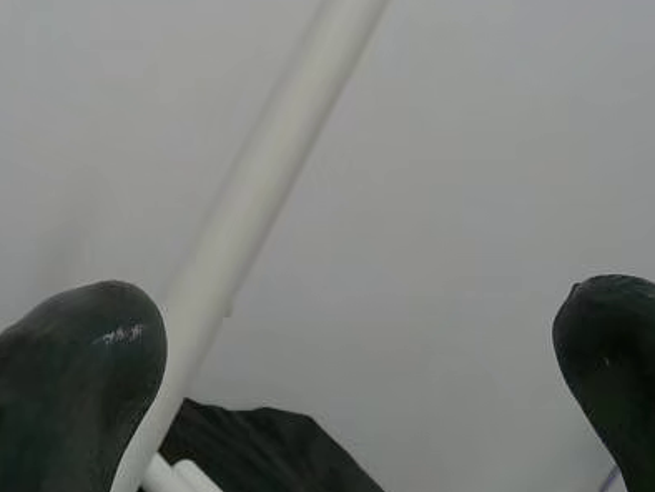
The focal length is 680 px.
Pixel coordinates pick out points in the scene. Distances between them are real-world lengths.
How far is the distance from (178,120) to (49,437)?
1.612 feet

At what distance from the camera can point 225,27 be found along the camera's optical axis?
527 mm

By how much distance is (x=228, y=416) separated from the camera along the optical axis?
0.695 metres

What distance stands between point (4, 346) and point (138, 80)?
461mm

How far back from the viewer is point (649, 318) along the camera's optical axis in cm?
8.3

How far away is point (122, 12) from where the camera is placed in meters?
0.475

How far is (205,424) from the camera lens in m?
0.677

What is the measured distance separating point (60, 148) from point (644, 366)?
472 millimetres

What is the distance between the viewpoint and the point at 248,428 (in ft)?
2.313

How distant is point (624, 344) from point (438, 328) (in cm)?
74.5

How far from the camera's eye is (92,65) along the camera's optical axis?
0.477 meters

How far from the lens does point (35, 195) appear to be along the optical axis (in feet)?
1.594

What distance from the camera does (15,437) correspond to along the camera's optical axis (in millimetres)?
61

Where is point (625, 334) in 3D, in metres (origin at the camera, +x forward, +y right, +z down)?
(0.086, 0.038, 0.011)

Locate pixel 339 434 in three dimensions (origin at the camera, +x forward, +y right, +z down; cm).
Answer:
(81.3, 1.5, 22.9)

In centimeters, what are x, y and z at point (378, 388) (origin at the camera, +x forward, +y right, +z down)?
(81.3, 6.1, 17.2)
